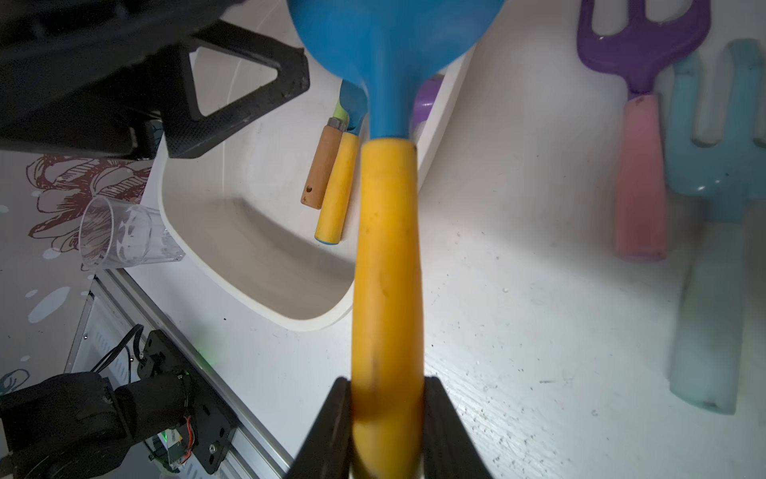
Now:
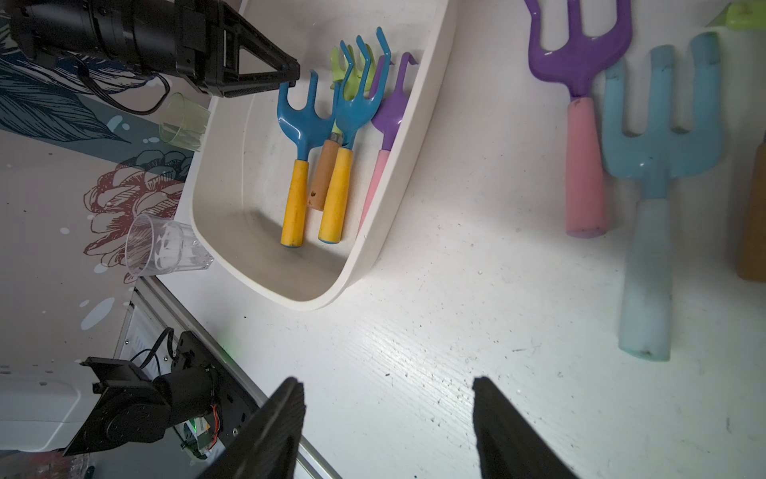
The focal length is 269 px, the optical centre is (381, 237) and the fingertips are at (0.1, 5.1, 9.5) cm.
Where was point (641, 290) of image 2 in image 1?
[704, 331]
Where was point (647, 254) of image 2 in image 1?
[713, 289]
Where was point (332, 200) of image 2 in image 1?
[332, 194]
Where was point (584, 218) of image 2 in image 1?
[640, 240]
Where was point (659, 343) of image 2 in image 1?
[726, 394]
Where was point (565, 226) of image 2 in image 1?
[614, 247]
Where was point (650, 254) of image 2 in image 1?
[717, 289]
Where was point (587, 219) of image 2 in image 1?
[645, 242]
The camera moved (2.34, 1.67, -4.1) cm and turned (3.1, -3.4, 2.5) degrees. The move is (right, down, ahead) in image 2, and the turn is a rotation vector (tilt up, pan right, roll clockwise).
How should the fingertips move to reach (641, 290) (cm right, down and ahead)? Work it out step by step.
In image 1: (704, 331)
Lens distortion: small
Without the rotation = (704, 331) rotated by (-3.1, 3.4, -2.5) degrees = (758, 340)
Shift in x = 758 - 641 = 117 px
Pixels from centre = 758 - 381 = 377 px
Depth = (focal length · move right - pixels from centre · move ahead) / shift = (269 · 2.34 - 377 · (-4.1)) / 117 = (629.46 - (-1545.7)) / 117 = 2175.16 / 117 = 18.6 cm
Right of the camera ≈ 18.0 cm
Down from the camera ≈ 3.4 cm
Offset = (right, down, depth) - fingertips = (18.0, 3.4, 18.6) - (0.1, 5.1, 9.5) = (17.9, -1.7, 9.1) cm
Between the fingers? no
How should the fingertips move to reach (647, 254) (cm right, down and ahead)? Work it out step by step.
In image 1: (713, 289)
Lens distortion: small
Without the rotation = (713, 289) rotated by (-3.1, 3.4, -2.5) degrees = (763, 293)
Shift in x = 763 - 647 = 116 px
Pixels from centre = 763 - 381 = 382 px
Depth = (focal length · move right - pixels from centre · move ahead) / shift = (269 · 2.34 - 382 · (-4.1)) / 116 = (629.46 - (-1566.2)) / 116 = 2195.66 / 116 = 18.9 cm
Right of the camera = (x - centre x) · depth / focal length = (647 - 381) · 18.9 / 269 = 18.7 cm
Down from the camera = (y - centre y) · depth / focal length = (254 - 237) · 18.9 / 269 = 1.2 cm
Offset = (right, down, depth) - fingertips = (18.7, 1.2, 18.9) - (0.1, 5.1, 9.5) = (18.6, -3.9, 9.4) cm
Between the fingers? no
